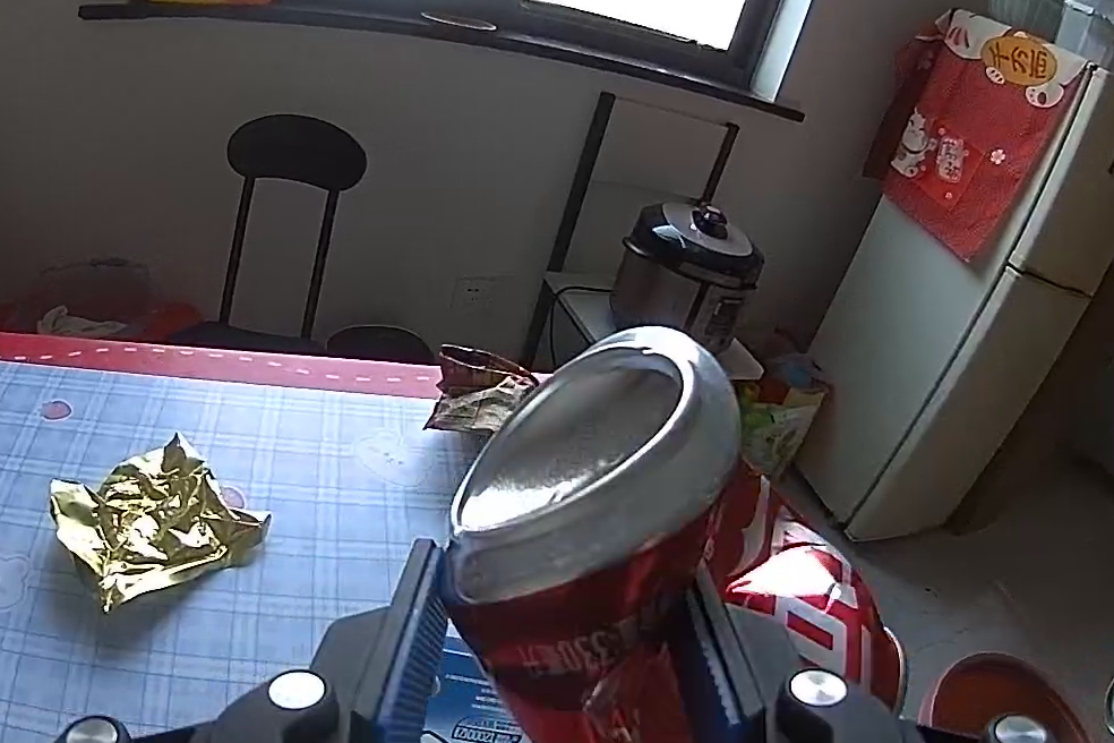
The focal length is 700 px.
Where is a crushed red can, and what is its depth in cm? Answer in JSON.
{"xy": [588, 509], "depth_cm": 9.4}
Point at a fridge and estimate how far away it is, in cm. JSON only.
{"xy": [934, 344], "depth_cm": 150.8}
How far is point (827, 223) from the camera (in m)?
1.827
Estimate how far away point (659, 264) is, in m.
1.314
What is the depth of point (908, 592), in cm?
167.1
